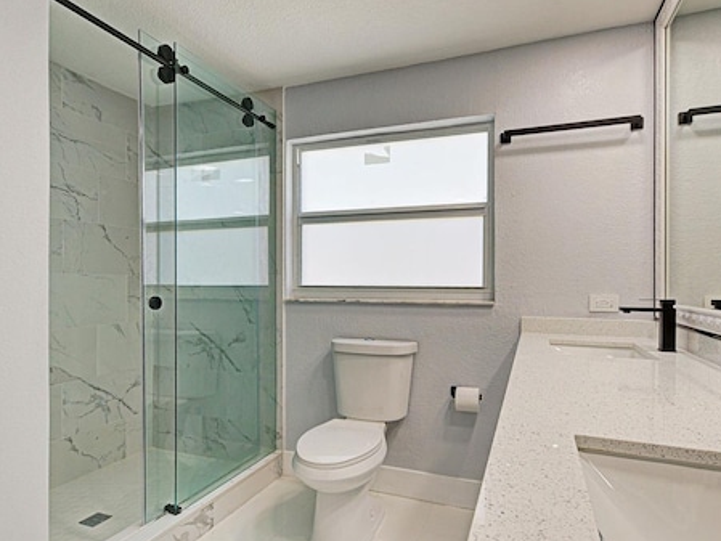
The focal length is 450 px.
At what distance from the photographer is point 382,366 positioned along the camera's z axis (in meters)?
2.19

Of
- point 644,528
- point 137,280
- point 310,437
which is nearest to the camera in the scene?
point 644,528

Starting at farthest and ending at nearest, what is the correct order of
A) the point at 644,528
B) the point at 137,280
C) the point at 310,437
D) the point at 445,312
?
the point at 137,280
the point at 445,312
the point at 310,437
the point at 644,528

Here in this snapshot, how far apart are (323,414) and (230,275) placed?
909 millimetres

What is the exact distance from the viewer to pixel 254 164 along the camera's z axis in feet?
8.04

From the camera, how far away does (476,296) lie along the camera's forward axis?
7.40 feet

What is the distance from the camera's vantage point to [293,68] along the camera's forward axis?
2362 mm

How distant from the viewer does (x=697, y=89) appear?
1558mm

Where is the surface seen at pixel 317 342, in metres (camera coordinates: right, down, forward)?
(-0.24, 0.40, 2.48)

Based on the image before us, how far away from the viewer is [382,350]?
2.18 meters

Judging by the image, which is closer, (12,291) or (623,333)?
(12,291)

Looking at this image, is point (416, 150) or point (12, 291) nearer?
point (12, 291)

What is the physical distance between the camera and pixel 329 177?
2576 millimetres

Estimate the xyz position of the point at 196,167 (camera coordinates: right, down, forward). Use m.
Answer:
(-0.75, -0.47, 2.09)

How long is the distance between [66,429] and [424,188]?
7.31ft

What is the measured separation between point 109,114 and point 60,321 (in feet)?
3.86

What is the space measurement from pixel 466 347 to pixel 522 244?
0.56 metres

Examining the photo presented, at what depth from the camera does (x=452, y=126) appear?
2317mm

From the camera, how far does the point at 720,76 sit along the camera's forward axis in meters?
1.41

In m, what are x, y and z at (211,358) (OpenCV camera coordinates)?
(-0.73, 0.43, 2.19)

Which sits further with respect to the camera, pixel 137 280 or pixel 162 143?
pixel 137 280

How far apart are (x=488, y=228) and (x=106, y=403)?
2282mm

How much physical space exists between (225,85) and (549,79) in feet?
5.04
